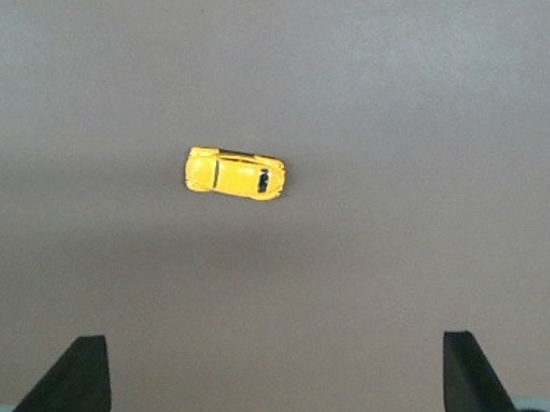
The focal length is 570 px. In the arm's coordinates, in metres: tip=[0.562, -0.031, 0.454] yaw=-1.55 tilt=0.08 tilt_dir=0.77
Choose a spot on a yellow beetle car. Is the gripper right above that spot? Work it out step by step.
Yellow beetle car: at (236, 174)
Spot straight below the gripper: (323, 165)
Error right in the picture ≈ -0.088 m
Error up in the picture ≈ -0.004 m
Picture right, in the arm's axes = (cos(yaw), sin(yaw)) = (cos(-1.55), sin(-1.55)) = (0.021, -1.000)
Picture up, in the arm's axes = (-sin(yaw), cos(yaw)) = (1.000, 0.021)
Move = error right × picture right + error up × picture up = -0.088 × (0.021, -1.000) + (-0.004) × (1.000, 0.021) = (-0.006, 0.088) m
Target = tip + move = (0.562, -0.031) + (-0.006, 0.088) = (0.556, 0.057) m
Length of the move = √((-0.006)² + 0.088²) = 0.088 m
Lined up (within 0.02 m)? 0.088 ≥ 0.02, so no
